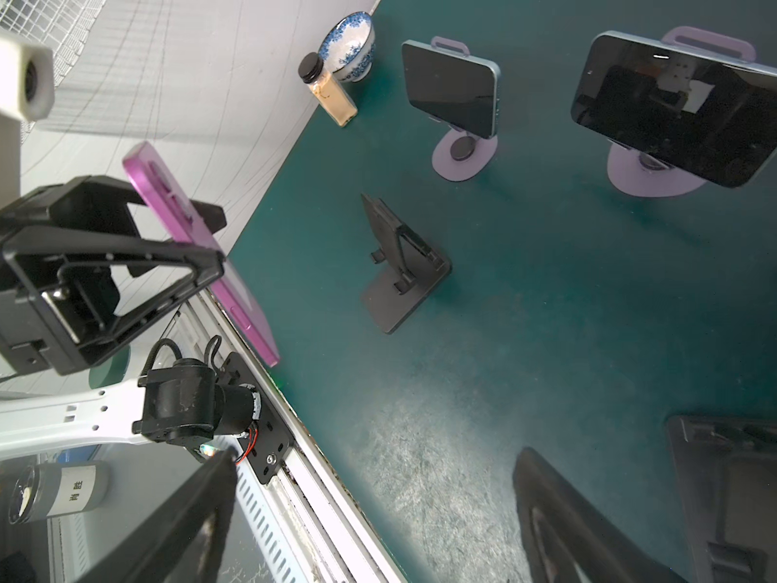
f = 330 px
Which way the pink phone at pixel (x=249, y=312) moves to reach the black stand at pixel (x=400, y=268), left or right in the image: right.
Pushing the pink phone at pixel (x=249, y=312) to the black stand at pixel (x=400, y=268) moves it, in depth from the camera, farther
